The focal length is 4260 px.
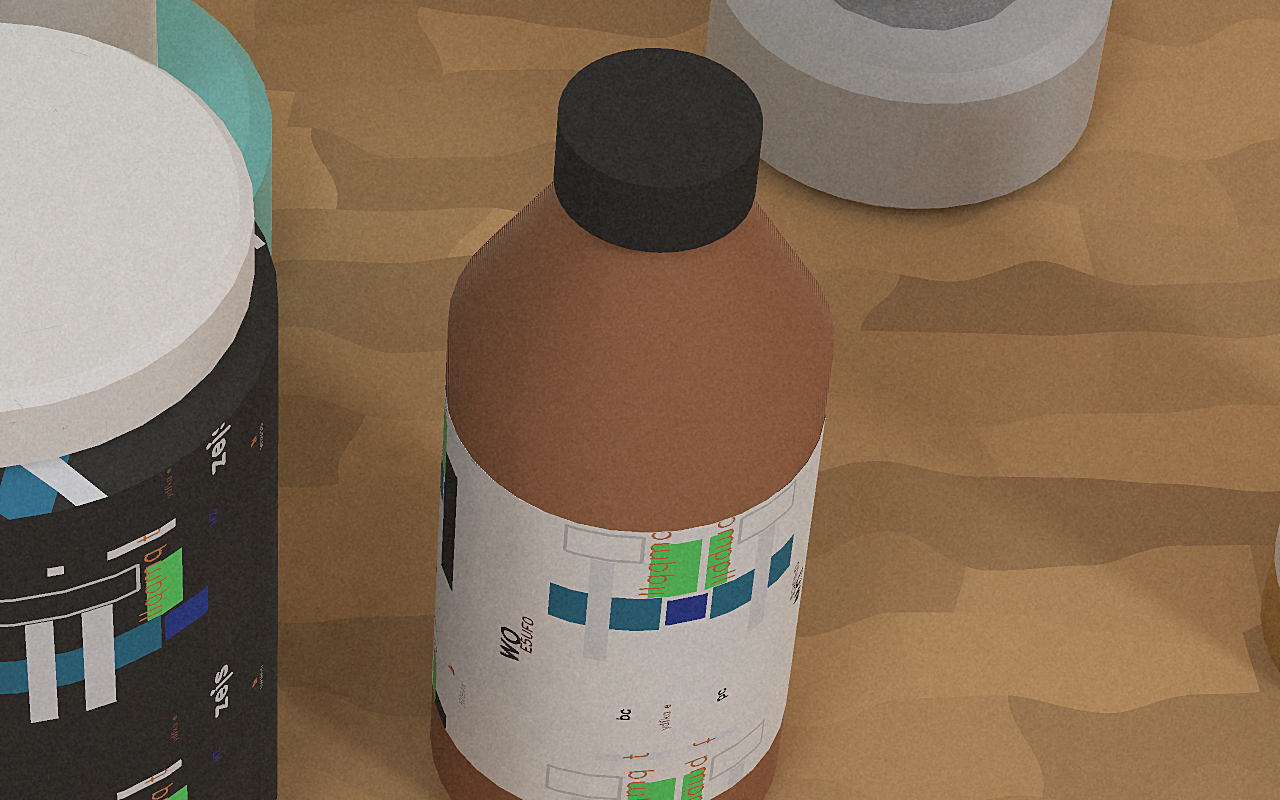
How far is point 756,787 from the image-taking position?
27.84 inches

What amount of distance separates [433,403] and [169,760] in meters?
0.14

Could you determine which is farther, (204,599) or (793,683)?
(793,683)

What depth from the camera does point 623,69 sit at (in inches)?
24.64

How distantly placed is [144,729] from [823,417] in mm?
114

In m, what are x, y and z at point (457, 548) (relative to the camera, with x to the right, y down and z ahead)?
(-0.029, 0.023, 0.668)

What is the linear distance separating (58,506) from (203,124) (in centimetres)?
6.3

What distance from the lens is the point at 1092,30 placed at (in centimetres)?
80.7

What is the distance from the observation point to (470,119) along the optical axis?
82.6 cm

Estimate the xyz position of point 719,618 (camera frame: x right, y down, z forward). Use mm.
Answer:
(12, 34, 661)

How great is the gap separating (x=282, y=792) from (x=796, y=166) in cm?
17.5

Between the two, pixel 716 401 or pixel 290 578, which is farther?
pixel 290 578

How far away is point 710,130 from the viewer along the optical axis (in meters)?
0.62

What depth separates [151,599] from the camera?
613 mm

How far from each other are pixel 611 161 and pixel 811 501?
0.265 ft

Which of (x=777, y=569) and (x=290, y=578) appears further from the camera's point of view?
(x=290, y=578)

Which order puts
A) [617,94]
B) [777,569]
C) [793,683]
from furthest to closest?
[793,683]
[777,569]
[617,94]

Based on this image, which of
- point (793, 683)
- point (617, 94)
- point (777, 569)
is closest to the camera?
point (617, 94)

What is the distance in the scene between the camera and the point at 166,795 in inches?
25.50

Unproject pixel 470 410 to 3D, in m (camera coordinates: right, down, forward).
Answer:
(-0.026, 0.002, 0.643)

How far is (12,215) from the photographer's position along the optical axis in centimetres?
60.1

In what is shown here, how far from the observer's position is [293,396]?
0.77 m

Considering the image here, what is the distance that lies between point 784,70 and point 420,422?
3.86 inches
